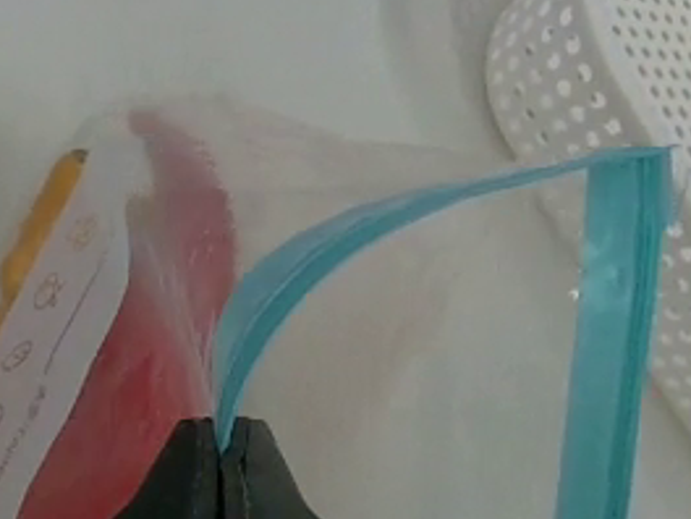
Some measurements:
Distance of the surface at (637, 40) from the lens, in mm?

542 millimetres

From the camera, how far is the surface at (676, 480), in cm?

47.5 centimetres

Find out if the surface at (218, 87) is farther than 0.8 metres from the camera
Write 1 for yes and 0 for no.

0

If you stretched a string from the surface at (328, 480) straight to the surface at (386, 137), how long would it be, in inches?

5.8 inches

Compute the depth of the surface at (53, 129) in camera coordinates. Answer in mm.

349 millimetres

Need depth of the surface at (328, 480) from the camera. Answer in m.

0.372 metres

